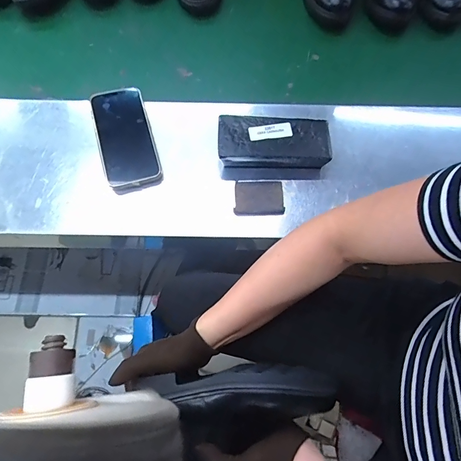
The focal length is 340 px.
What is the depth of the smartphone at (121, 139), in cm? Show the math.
Opposite edges: (111, 90), (137, 187)
Actual size parallel to the image plane ≈ 14.9 cm
Size in pixels = √((137 - 111)² + (187 - 90)²) = 100 px
Depth = focal length × actual size / size in pixels = 340 × 14.9 / 100 = 50.7 cm
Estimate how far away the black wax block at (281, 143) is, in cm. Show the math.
Opposite edges: (217, 148), (331, 148)
Actual size parallel to the image plane ≈ 16.7 cm
Size in pixels = 331 - 217 = 114 px
Depth = focal length × actual size / size in pixels = 340 × 16.7 / 114 = 49.8 cm
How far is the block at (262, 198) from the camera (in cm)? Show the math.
Opposite edges: (234, 198), (283, 198)
Actual size parallel to the image plane ≈ 7.0 cm
Size in pixels = 283 - 234 = 49 px
Depth = focal length × actual size / size in pixels = 340 × 7.0 / 49 = 48.6 cm
